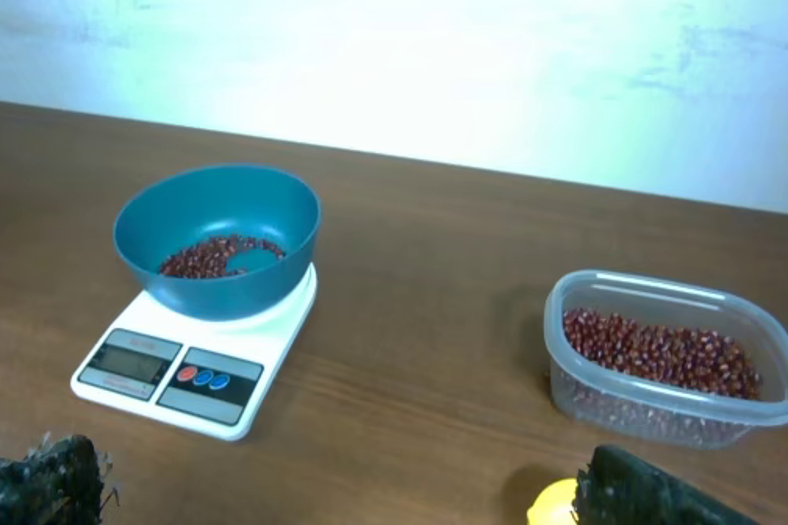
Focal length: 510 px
Depth estimate for the yellow scoop, please. Give it in cm. Roughly is fine.
Answer: approx. 31 centimetres
by how far is the yellow scoop above or below the gripper axis in the wrist cam image
Give it in cm. Roughly is fine.
Answer: down: 19 centimetres
So is the scale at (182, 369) left of the fingers, or right of them?
Answer: left
